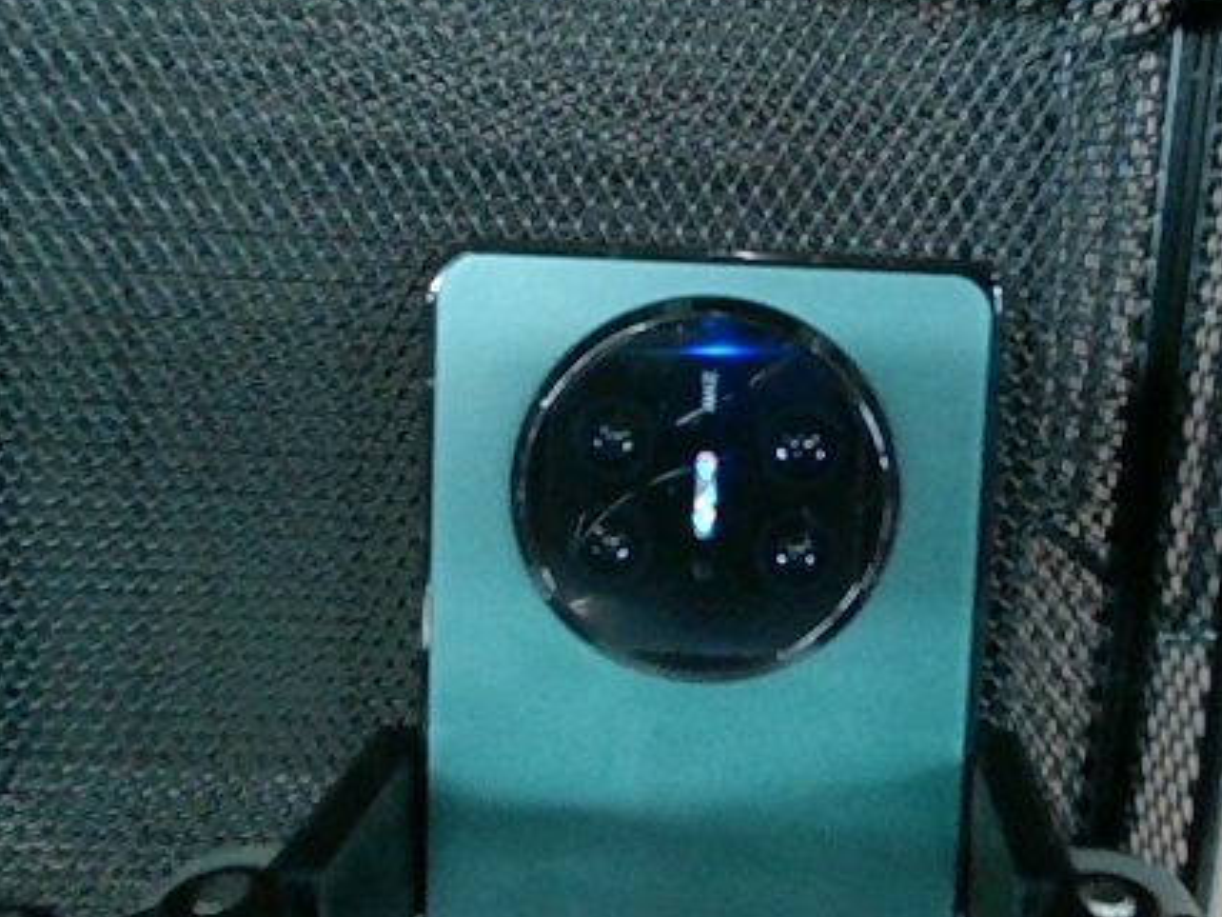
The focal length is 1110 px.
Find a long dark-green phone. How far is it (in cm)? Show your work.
Position in the image: (706, 658)
Edge pixels: (429, 652), (971, 661)
Apparent size = sqrt((971 - 429)^2 + (661 - 652)^2) = 542 px
Actual size: about 6.8 cm
Depth = focal length * actual size / apparent size = 1110 * 6.8 / 542 = 13.9 cm
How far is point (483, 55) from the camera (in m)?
0.262
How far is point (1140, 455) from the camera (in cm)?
15.6
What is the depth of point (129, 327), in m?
0.261
